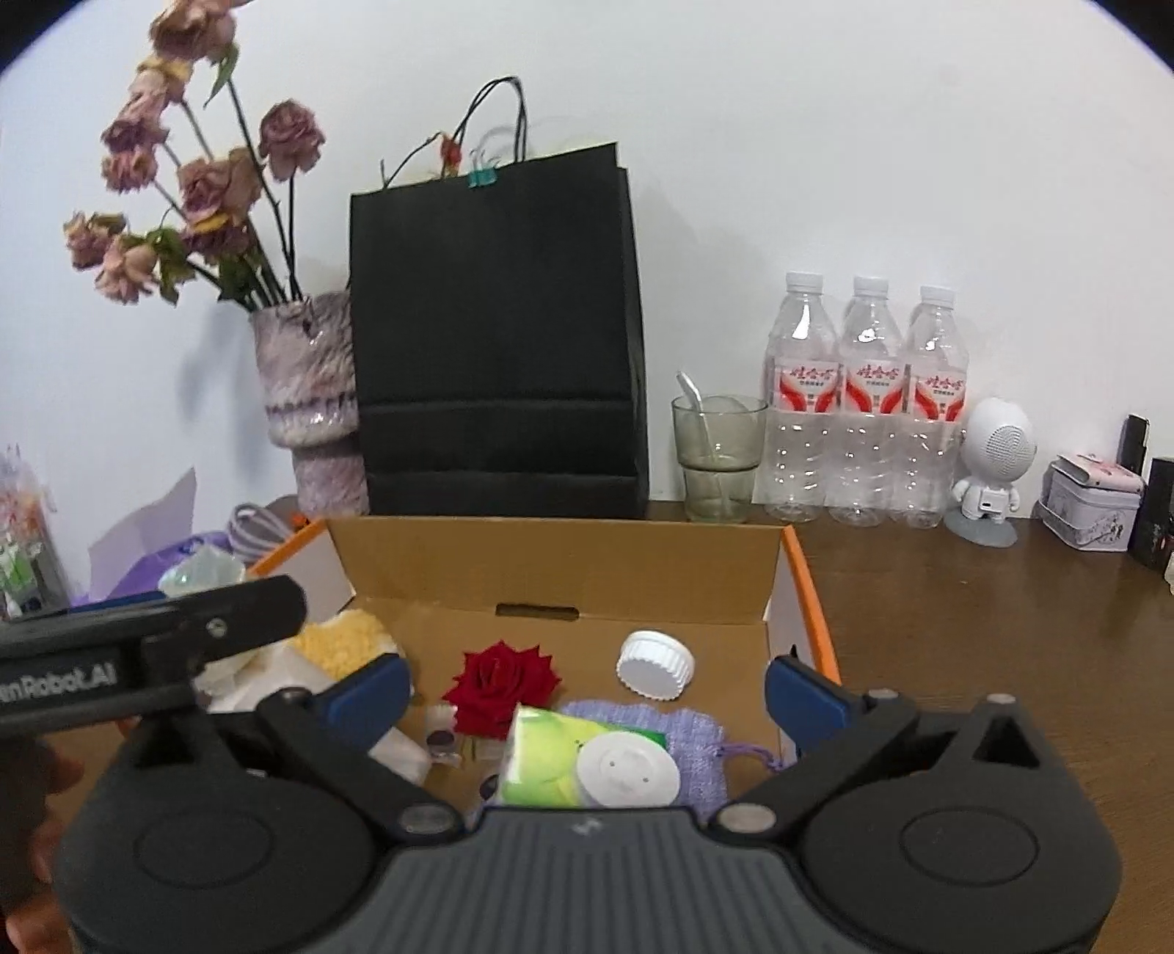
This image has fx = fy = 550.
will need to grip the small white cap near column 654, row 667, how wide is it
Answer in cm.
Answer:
3.9
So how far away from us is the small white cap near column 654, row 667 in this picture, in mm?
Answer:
272
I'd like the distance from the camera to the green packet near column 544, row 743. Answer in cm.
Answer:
20.2
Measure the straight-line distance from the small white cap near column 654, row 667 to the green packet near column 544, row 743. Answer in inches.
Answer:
3.4
